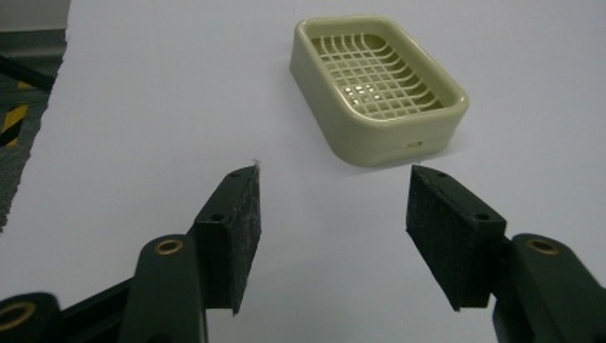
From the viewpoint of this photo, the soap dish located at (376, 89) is 21.2 cm away.
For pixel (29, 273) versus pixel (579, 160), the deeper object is pixel (579, 160).
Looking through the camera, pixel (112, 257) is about 14.3 cm away.
